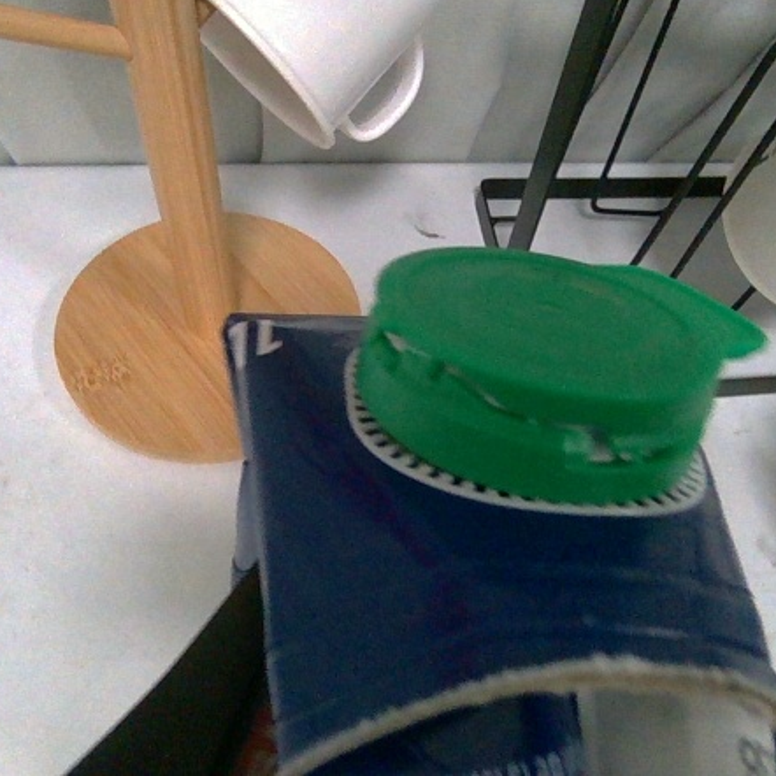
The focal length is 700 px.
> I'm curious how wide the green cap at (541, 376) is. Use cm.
The green cap at (541, 376): about 3.6 cm.
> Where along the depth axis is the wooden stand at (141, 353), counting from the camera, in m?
I'd say 0.279 m.
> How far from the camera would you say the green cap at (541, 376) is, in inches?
It's 2.5 in away.
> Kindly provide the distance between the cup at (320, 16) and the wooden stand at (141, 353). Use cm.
Approximately 15.0 cm.
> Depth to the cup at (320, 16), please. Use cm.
Looks like 18.6 cm.
